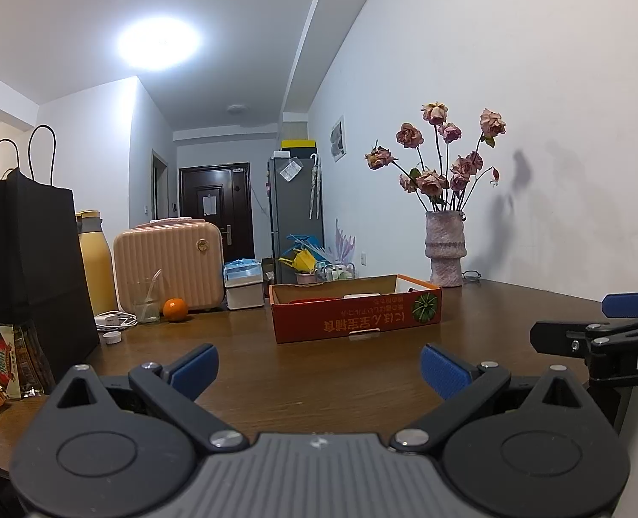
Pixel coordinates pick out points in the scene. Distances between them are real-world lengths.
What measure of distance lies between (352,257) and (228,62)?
7.664ft

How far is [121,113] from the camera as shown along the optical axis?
8.290 ft

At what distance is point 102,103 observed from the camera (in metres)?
2.46

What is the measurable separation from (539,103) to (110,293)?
53.36 inches

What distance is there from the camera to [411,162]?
1.52 metres

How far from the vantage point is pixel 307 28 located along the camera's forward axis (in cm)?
207.4

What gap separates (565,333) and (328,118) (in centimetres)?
318.6

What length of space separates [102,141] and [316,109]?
7.832ft

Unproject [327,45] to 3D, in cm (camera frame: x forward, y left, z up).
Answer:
(234.0, -6.9, 188.4)

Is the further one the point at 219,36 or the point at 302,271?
the point at 302,271

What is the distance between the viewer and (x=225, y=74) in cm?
295.5

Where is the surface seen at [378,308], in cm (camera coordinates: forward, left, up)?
(56.7, -10.8, -9.0)

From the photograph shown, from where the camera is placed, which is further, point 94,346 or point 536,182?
point 536,182

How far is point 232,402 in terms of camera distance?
34.0cm

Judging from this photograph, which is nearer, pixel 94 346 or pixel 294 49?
pixel 94 346

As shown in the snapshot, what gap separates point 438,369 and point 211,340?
53.4 centimetres

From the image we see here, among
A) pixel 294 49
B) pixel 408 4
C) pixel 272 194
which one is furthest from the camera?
pixel 272 194

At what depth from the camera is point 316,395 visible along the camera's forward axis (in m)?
0.35

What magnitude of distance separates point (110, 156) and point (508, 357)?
11.071ft

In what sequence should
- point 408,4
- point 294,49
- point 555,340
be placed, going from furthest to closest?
1. point 294,49
2. point 408,4
3. point 555,340

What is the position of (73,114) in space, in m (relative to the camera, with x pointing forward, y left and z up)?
(2.384, 2.635, 1.576)

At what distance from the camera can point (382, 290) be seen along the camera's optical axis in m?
0.80

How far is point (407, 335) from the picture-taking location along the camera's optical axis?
54.0cm
